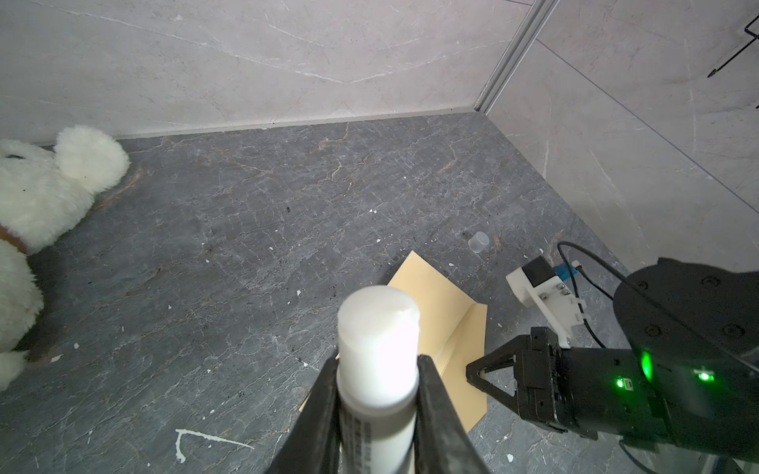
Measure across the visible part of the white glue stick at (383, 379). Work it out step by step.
Physical size ~ 2.3 cm
Edges: (336, 379), (418, 380)
Size in the image = sqrt((418 - 336)**2 + (380 - 379)**2) = 82 px
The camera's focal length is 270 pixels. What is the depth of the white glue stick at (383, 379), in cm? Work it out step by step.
Distance from the camera = focal length * physical size / size in the image = 270 * 2.3 / 82 = 7.6 cm
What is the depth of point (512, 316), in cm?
40.3
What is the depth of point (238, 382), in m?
0.27
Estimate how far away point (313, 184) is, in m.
0.43
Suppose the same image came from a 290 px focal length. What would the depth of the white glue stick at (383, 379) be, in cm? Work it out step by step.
Distance from the camera = focal length * physical size / size in the image = 290 * 2.3 / 82 = 8.1 cm
